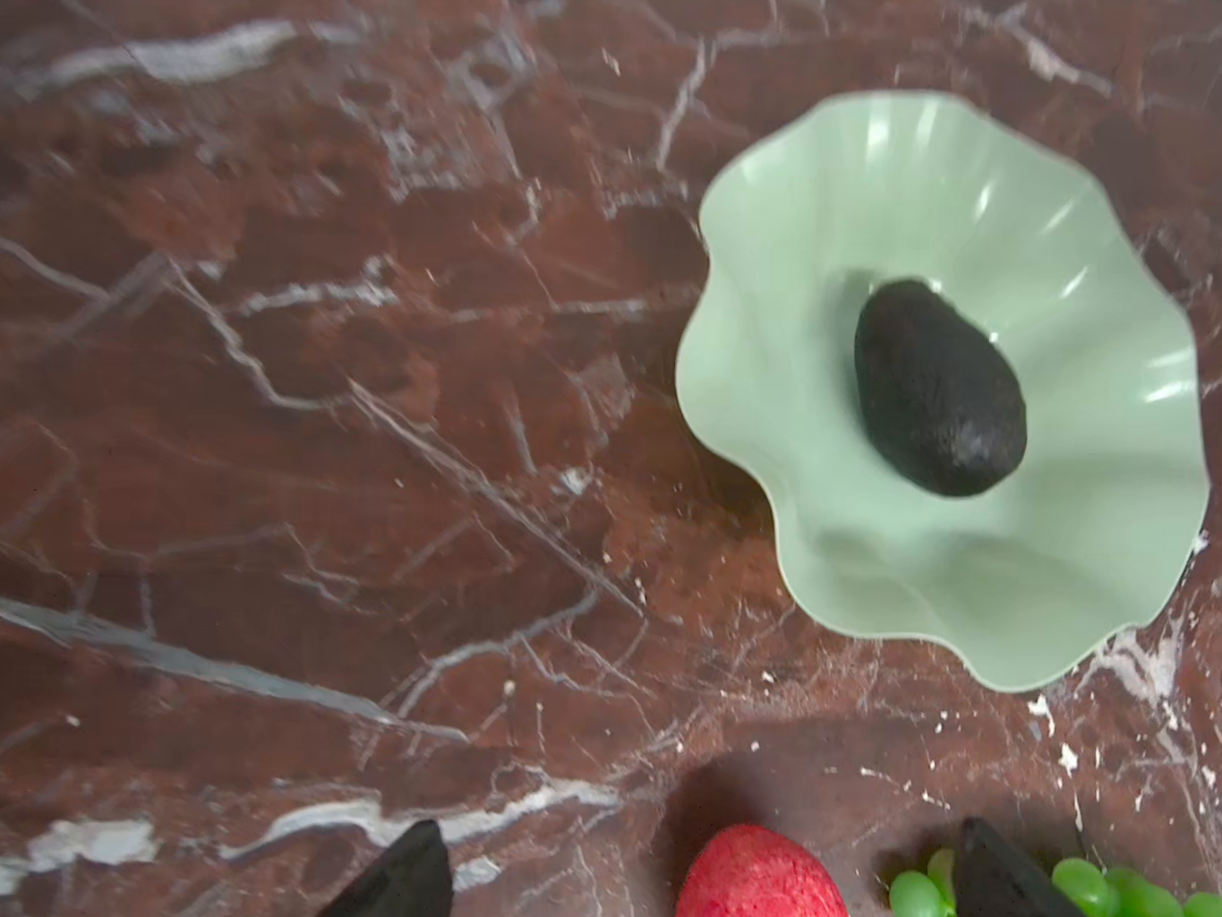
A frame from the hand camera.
How long would the avocado be if I held it up to a ruler? Use cm.
=> 8.5 centimeters
How far is the avocado from me, looking through this camera? Use cm.
=> 24.0 centimeters
